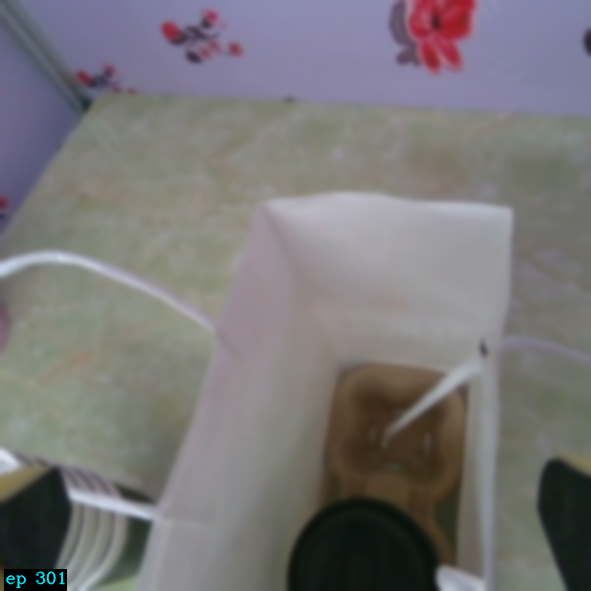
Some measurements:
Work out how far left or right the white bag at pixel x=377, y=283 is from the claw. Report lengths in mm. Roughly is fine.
right: 47 millimetres
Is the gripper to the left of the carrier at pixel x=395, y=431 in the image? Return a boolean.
true
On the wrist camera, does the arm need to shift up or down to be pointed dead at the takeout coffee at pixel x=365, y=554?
down
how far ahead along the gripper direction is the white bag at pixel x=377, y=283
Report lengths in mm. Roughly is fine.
188 millimetres
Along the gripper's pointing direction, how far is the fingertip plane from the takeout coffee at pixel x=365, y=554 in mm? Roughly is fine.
113 millimetres
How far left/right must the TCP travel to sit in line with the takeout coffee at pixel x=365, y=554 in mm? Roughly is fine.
right: 38 millimetres
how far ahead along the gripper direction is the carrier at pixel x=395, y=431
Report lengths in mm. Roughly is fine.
250 millimetres
